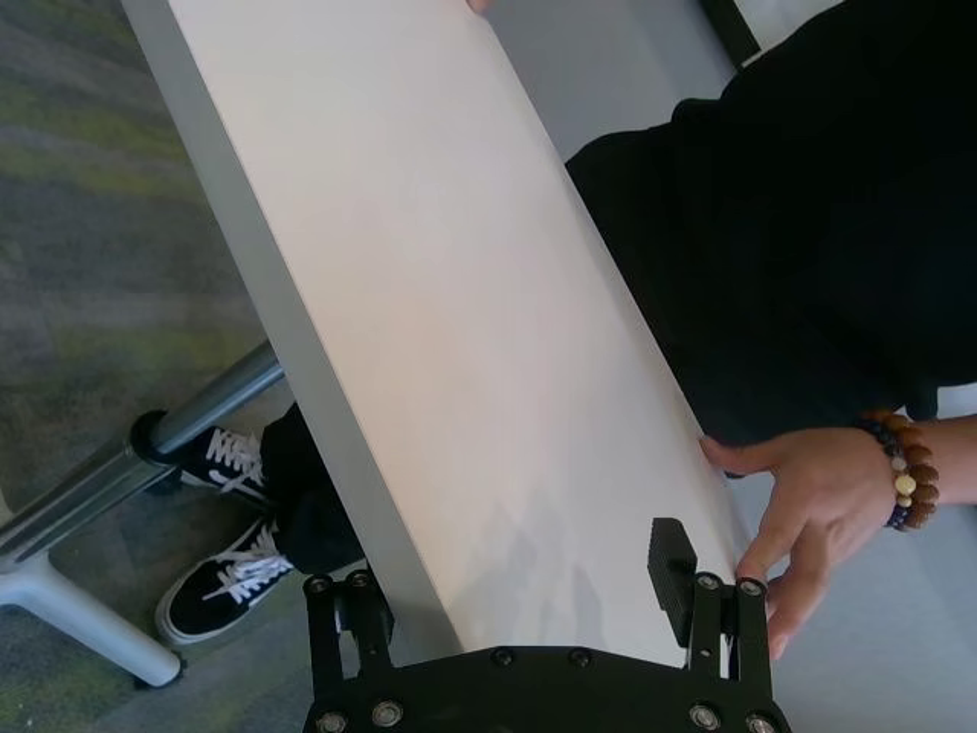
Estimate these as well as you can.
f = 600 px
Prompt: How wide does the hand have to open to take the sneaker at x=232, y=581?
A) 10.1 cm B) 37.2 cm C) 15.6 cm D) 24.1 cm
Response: A

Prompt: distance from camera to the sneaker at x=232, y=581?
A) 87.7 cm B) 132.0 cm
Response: A

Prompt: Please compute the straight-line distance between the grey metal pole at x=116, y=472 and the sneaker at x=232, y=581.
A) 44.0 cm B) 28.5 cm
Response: A

